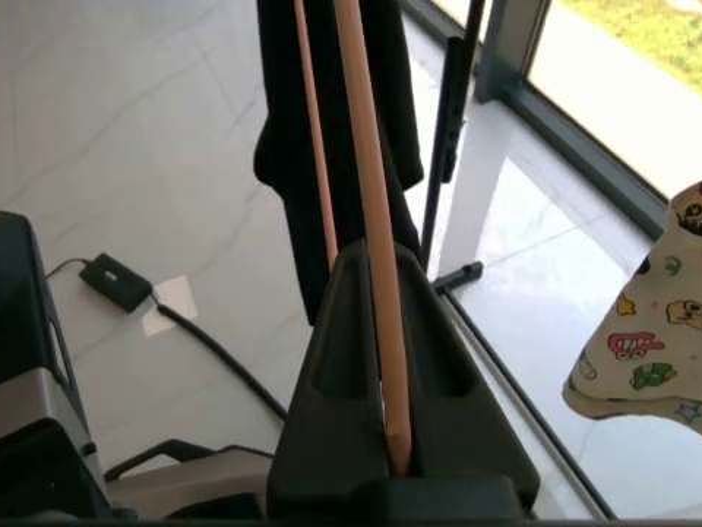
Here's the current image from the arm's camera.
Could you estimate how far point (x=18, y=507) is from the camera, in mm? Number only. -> 351
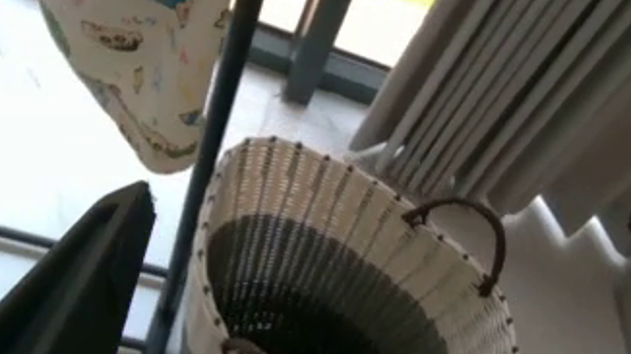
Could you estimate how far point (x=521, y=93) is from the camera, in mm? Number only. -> 1384
